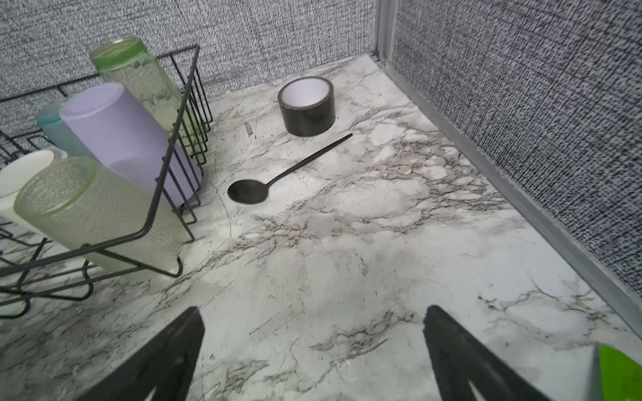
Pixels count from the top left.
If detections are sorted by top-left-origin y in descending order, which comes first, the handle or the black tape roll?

the handle

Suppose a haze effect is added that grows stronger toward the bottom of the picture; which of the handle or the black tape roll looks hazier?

the handle

